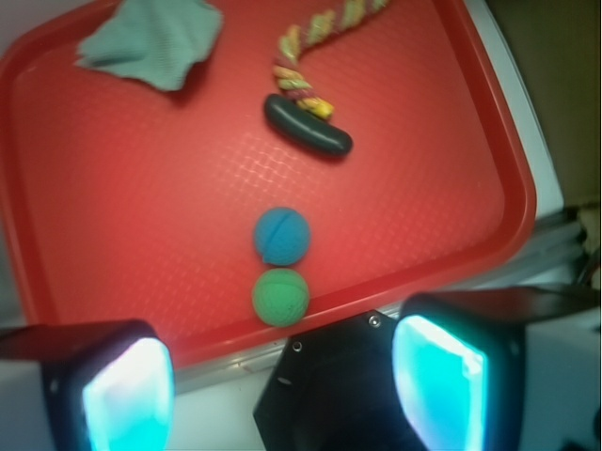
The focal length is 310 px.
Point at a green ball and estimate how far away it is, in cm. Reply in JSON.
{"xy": [279, 297], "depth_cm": 20.2}
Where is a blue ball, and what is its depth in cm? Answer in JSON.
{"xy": [281, 235], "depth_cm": 20.6}
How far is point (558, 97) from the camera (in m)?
0.229
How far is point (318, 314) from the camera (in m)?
0.225
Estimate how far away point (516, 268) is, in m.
0.242
